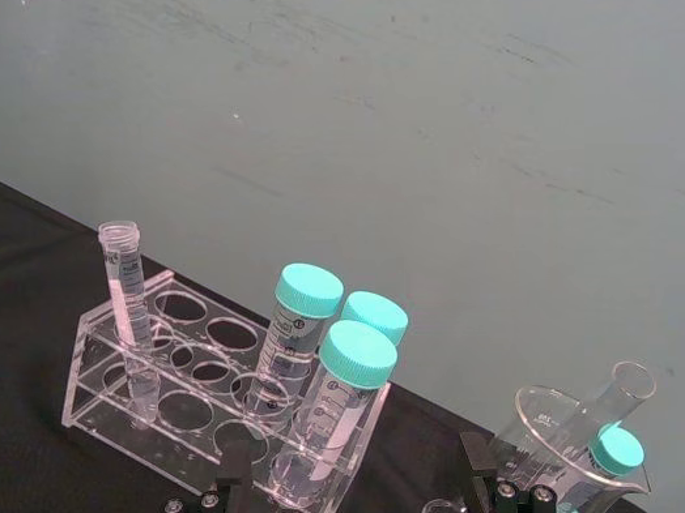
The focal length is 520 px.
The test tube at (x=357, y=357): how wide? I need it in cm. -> 2.8
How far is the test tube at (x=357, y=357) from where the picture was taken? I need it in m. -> 0.223
